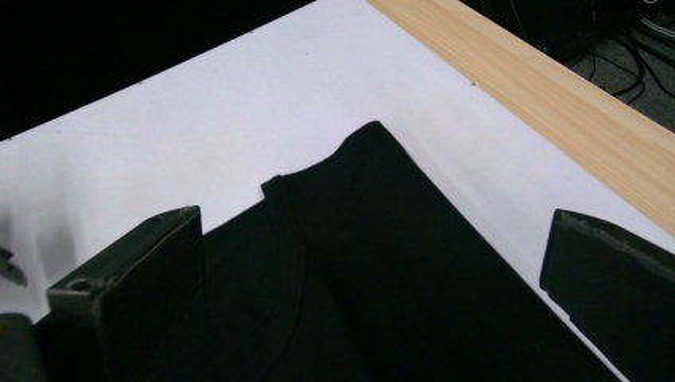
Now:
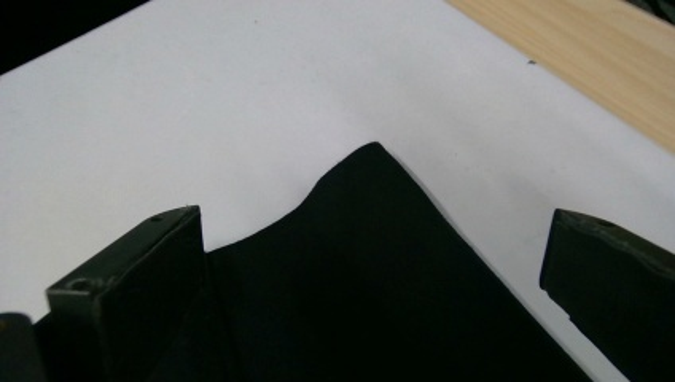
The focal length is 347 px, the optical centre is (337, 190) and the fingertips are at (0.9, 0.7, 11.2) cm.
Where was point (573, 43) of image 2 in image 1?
[507, 76]
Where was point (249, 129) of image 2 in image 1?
[301, 116]
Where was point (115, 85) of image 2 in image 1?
[217, 88]
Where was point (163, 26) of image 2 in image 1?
[246, 53]
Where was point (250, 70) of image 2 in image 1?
[303, 82]
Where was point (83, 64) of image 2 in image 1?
[196, 75]
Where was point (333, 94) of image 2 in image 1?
[353, 97]
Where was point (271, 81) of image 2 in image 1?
[316, 89]
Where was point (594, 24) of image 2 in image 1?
[521, 65]
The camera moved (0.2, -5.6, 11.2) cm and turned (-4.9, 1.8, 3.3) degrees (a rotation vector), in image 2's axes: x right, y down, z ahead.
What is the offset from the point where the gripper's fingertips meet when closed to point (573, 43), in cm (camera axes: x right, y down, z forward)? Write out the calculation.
Same point in image 1: (507, 76)
Lens distortion: small
With the camera's turn undone = (507, 76) rotated by (4.9, -1.8, -3.3) degrees = (491, 34)
Disparity in x = 491 - 573 = -82 px
Pixels from centre = 491 - 337 = 154 px
Depth = (focal length · move right - pixels from centre · move ahead) / disparity = (347 · 0.2 - 154 · 11.2) / (-82) = (69.4 - 1724.8) / (-82) = -1655.4 / (-82) = 20.2 cm
Right of the camera ≈ 14.0 cm
Down from the camera ≈ -8.6 cm
Offset = (right, down, depth) - fingertips = (14.0, -8.6, 20.2) - (0.9, 0.7, 11.2) = (13.1, -9.3, 9.0) cm
Between the fingers? no
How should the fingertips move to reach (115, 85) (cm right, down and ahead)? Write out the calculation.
Same point in image 1: (217, 88)
Lens distortion: small
With the camera's turn undone = (217, 88) rotated by (4.9, -1.8, -3.3) degrees = (194, 61)
Disparity in x = 194 - 115 = 79 px
Pixels from centre = 194 - 337 = -143 px
Depth = (focal length · move right - pixels from centre · move ahead) / disparity = (347 · 0.2 - (-143) · 11.2) / 79 = (69.4 - (-1601.6)) / 79 = 1671 / 79 = 21.2 cm
Right of the camera ≈ -13.7 cm
Down from the camera ≈ -6.5 cm
Offset = (right, down, depth) - fingertips = (-13.7, -6.5, 21.2) - (0.9, 0.7, 11.2) = (-14.6, -7.2, 10.0) cm
Between the fingers? no
